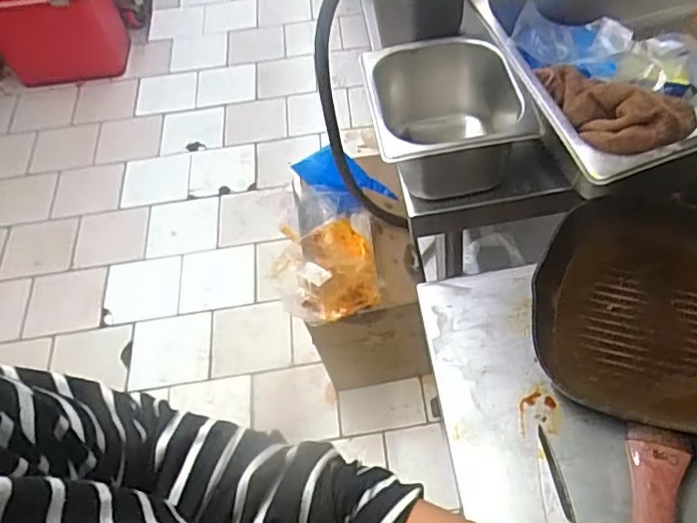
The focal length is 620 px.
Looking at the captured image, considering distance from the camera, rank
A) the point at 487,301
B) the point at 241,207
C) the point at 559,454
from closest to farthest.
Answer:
1. the point at 559,454
2. the point at 487,301
3. the point at 241,207

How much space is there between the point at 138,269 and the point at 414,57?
1407 millimetres

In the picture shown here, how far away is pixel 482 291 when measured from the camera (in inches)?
24.15

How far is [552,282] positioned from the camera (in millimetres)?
570

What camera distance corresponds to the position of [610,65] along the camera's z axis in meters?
0.651

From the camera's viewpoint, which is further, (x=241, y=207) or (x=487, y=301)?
(x=241, y=207)

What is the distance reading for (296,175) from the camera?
1.546 meters

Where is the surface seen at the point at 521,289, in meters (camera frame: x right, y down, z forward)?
(0.177, 0.029, 0.608)

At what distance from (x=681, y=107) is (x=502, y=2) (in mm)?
270

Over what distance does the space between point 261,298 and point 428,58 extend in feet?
3.772

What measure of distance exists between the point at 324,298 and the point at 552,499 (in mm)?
788

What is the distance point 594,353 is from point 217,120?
1816 mm

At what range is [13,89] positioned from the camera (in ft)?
8.109

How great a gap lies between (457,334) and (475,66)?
30.9cm

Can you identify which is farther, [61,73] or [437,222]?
[61,73]

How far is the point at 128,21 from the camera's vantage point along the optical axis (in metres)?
2.622

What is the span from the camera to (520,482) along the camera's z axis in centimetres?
50.3

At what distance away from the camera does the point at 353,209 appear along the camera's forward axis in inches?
56.87

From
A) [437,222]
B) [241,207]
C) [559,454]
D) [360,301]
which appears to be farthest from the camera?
[241,207]

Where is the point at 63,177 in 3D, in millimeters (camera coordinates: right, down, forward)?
(-927, -272, 2231)

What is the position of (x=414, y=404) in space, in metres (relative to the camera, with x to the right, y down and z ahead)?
(0.167, 0.353, 1.499)

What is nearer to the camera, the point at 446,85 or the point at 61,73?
the point at 446,85

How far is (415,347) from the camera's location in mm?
1378
